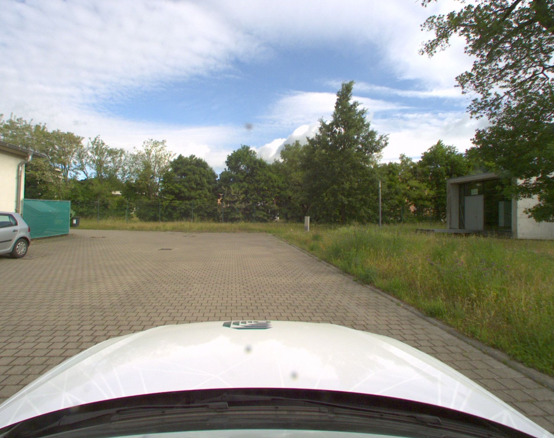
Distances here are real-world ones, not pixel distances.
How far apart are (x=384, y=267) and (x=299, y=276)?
190cm

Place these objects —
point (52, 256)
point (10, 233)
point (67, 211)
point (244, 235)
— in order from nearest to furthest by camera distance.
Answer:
point (10, 233) → point (52, 256) → point (67, 211) → point (244, 235)

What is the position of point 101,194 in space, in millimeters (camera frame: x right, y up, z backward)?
(-24301, 3321, -37641)

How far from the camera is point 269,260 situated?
955 cm

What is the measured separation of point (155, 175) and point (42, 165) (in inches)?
560

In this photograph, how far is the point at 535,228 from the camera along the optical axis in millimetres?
20371

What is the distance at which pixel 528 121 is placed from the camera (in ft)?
41.0

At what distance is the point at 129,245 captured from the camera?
13.3m

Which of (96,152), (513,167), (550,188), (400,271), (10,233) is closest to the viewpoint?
(400,271)

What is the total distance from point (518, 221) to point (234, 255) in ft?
62.3

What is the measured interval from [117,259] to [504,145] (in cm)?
1452

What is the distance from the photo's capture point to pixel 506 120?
12.1 metres

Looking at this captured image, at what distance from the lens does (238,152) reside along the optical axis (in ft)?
135

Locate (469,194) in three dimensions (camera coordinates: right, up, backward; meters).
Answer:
(15.41, 1.98, -26.02)

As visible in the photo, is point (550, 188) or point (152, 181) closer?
point (550, 188)

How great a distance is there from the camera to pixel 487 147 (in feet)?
41.0

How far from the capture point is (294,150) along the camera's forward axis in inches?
1580

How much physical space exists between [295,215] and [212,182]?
41.3 feet

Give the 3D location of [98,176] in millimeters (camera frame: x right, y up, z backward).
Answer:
(-25613, 5913, -39088)

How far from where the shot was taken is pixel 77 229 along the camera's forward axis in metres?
20.7

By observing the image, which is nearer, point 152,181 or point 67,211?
point 67,211

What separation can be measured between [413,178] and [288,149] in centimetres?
1746

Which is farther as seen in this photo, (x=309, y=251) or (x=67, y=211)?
(x=67, y=211)
